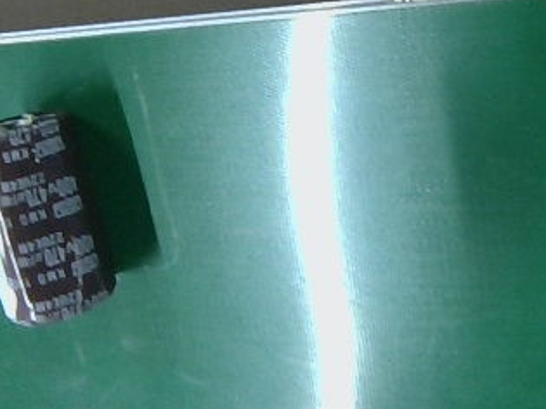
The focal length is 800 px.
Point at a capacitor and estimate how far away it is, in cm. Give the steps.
Location: (18, 162)
Edges: (6, 120), (64, 318)
Size in pixels = √((64 − 6)² + (318 − 120)²) = 206 px
True size ≈ 5.6 cm
Distance from the camera = focal length × true size / size in pixels = 800 × 5.6 / 206 = 21.7 cm
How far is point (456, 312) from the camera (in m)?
0.20
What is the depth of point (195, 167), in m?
0.21
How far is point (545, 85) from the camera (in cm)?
17.7
